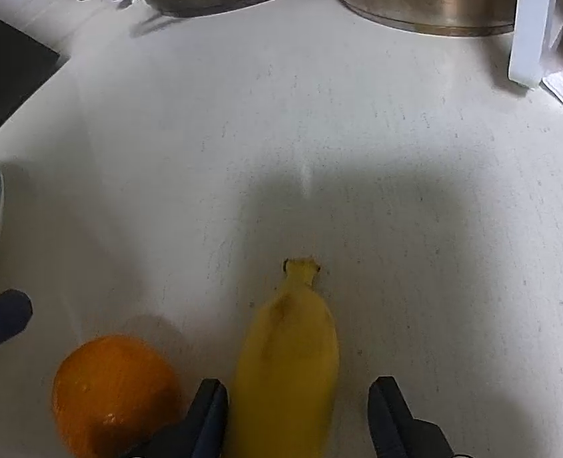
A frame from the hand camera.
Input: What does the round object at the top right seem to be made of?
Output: It seems to be made of shiny metal.
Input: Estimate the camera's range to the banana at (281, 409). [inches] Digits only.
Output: 4.0
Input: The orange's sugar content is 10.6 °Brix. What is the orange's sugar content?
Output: 10.6 °Brix
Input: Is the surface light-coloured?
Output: Yes, it's light-coloured.
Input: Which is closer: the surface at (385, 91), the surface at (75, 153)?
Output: surface at (385, 91)
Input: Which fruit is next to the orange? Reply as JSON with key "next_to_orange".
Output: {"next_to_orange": "banana"}
